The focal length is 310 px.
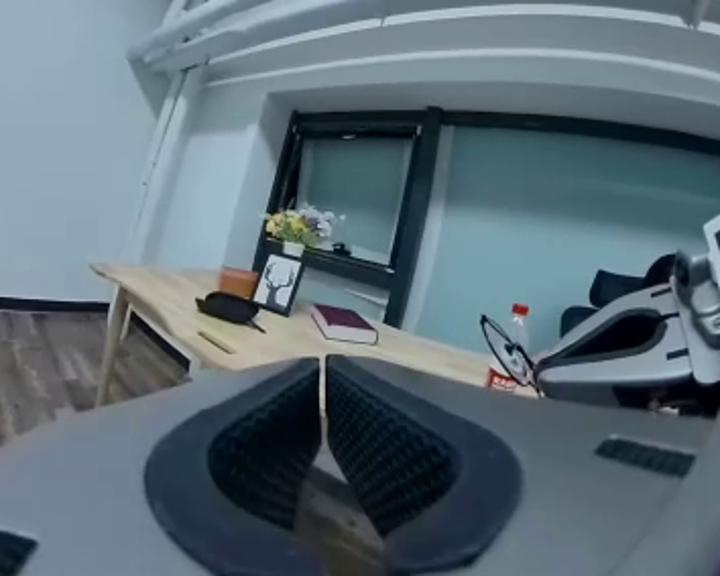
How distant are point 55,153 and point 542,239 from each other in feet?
9.40

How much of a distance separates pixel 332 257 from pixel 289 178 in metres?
0.65

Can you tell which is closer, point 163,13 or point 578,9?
point 578,9

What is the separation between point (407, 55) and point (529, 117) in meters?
0.66

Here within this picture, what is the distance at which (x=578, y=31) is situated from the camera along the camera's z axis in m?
0.81

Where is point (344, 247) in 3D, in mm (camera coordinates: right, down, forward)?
(-89, -238, 1803)

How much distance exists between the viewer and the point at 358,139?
1.73 meters

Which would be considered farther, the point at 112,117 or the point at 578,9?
the point at 112,117

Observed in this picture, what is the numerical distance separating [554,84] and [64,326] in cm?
308.0

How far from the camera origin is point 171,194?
189.4cm

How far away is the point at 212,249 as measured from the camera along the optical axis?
1.68 meters

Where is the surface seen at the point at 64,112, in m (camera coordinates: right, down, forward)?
(-1.916, -1.032, 1.225)

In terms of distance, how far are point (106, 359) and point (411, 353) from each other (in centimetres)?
108.5

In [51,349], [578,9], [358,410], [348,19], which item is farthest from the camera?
[51,349]

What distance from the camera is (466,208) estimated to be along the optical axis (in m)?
1.46

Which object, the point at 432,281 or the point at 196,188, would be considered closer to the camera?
the point at 432,281

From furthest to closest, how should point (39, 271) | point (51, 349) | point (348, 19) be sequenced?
point (39, 271)
point (51, 349)
point (348, 19)

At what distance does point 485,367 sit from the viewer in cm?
94.5

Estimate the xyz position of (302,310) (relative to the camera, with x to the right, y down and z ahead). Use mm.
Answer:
(-215, 87, 1150)

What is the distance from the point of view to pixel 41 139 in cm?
117.0

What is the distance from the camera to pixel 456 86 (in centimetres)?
114.0

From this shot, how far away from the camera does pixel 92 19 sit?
3.526 ft

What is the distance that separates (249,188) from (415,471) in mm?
1806
